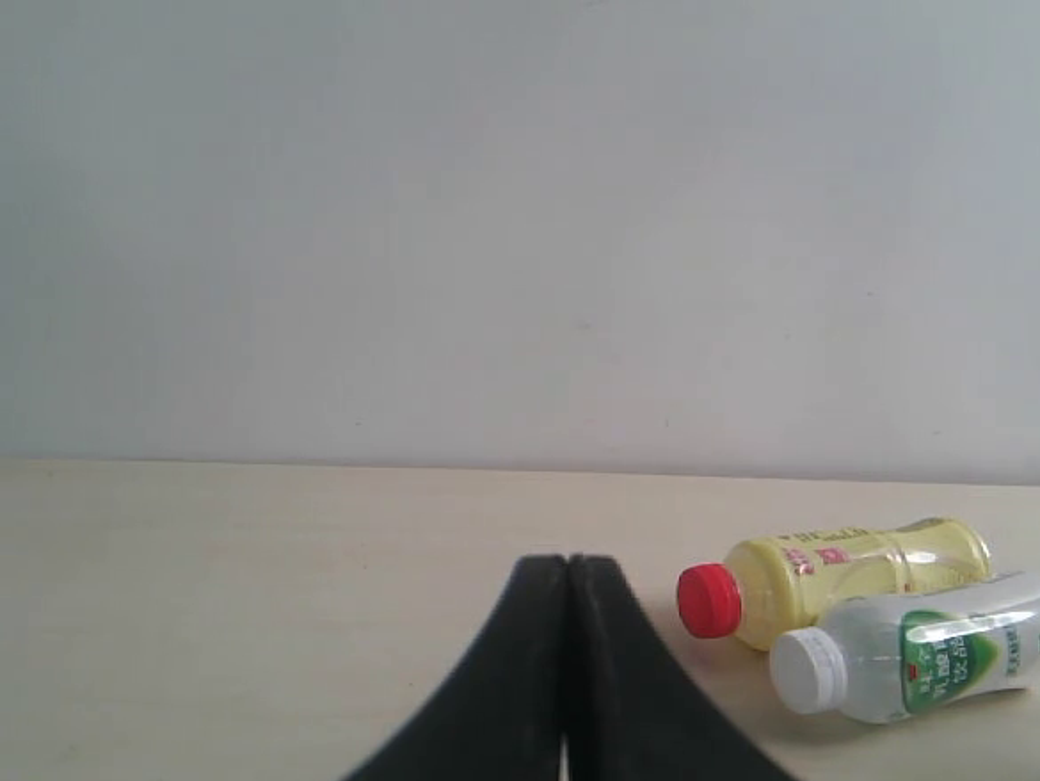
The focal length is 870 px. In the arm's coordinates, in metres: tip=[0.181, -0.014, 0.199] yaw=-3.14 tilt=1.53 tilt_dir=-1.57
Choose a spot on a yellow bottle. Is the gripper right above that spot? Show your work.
Yellow bottle: pixel (854, 570)
Spot straight below the gripper: below the image
Error right in the image ≈ 0.183 m
Error up in the image ≈ 0.330 m
Image right, in the arm's axes = (cos(yaw), sin(yaw)) = (cos(-3.14), sin(-3.14)) = (-1.000, -0.002)
Image up, in the arm's axes = (-sin(yaw), cos(yaw)) = (0.002, -1.000)
Move = error right × image right + error up × image up = 0.183 × (-1.000, -0.002) + 0.330 × (0.002, -1.000) = (-0.182, -0.330) m
Target = tip + move = (0.181, -0.014) + (-0.182, -0.330) = (-0.001, -0.344) m
Distance to move = √((-0.182)² + (-0.330)²) = 0.377 m
Lined up (within 0.02 m)? 0.377 ≥ 0.02, so no
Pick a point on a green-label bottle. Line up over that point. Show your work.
Green-label bottle: pixel (943, 650)
Spot straight below the gripper: below the image
Error right in the image ≈ 0.206 m
Error up in the image ≈ 0.263 m
Image right, in the arm's axes = (cos(yaw), sin(yaw)) = (cos(-3.14), sin(-3.14)) = (-1.000, -0.002)
Image up, in the arm's axes = (-sin(yaw), cos(yaw)) = (0.002, -1.000)
Move = error right × image right + error up × image up = 0.206 × (-1.000, -0.002) + 0.263 × (0.002, -1.000) = (-0.205, -0.263) m
Target = tip + move = (0.181, -0.014) + (-0.205, -0.263) = (-0.024, -0.277) m
Distance to move = √((-0.205)² + (-0.263)²) = 0.333 m
Lined up before moving (within 0.02 m)? 0.333 ≥ 0.02, so no
